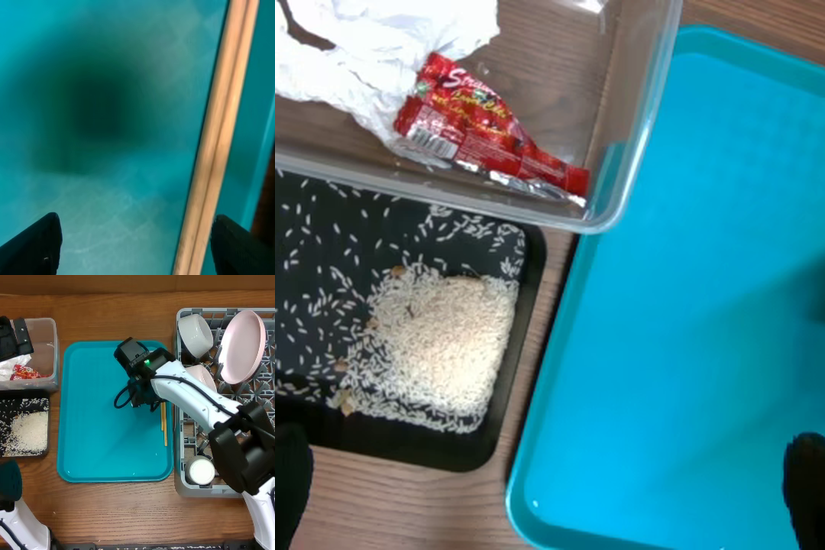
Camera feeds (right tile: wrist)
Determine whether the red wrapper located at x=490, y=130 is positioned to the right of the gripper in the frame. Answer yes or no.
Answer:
no
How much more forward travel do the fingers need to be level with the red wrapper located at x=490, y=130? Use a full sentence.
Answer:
The approach-axis offset between the TCP and the red wrapper located at x=490, y=130 is 10.5 inches.
